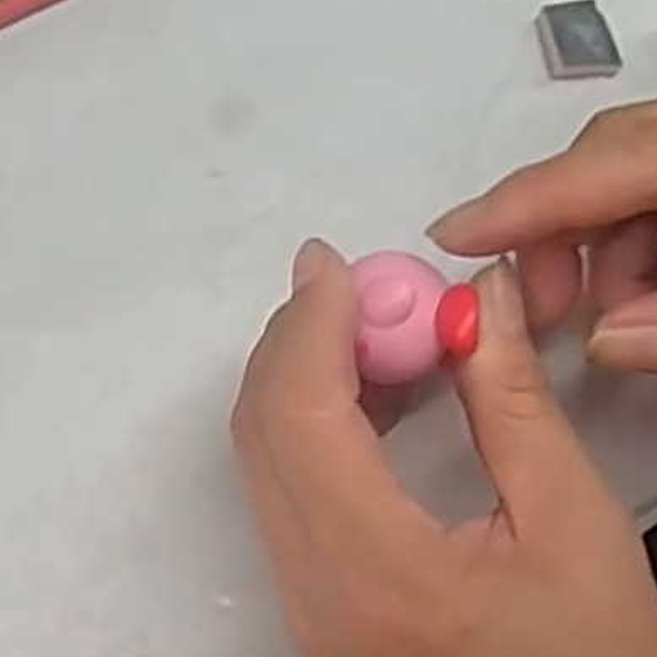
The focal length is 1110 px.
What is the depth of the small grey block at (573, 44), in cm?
33.6
